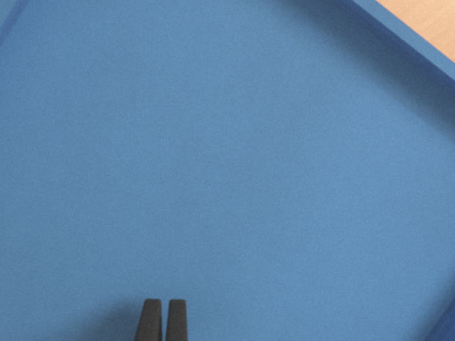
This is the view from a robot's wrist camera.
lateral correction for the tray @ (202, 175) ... 1.0 cm right
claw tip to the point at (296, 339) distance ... 4.3 cm
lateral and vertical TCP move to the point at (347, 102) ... 5.1 cm right, 5.6 cm up
